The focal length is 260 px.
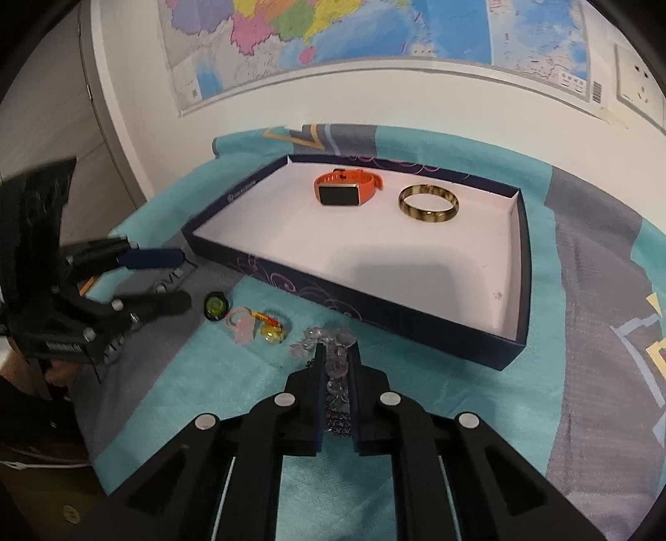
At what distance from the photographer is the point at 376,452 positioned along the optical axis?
0.067m

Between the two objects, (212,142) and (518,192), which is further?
(212,142)

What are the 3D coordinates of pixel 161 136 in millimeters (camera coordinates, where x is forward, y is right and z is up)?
(668, -650, 571)

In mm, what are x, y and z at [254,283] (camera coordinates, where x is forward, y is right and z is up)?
(200, -65, 4)

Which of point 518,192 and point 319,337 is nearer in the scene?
point 319,337

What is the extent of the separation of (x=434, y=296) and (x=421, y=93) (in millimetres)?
287

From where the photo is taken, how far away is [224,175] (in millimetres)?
401

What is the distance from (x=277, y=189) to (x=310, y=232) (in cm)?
11.2

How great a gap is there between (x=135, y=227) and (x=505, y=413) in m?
0.525

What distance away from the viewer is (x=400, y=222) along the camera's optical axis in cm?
22.0

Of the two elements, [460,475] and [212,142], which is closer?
[460,475]

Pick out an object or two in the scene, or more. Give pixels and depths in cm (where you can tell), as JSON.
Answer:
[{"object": "green-stone ring", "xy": [215, 307]}, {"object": "orange watch", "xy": [345, 192], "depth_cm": 23.8}, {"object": "mottled bangle", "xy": [428, 217]}, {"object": "dark blue tray", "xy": [374, 312], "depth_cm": 14.4}]

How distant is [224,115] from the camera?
46.3cm

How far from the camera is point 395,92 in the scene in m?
0.273

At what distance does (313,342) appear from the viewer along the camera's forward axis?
0.151 meters

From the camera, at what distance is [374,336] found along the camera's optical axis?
6.02 inches

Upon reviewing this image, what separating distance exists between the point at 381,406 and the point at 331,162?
0.293 m

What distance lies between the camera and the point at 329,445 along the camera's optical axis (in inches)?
4.48
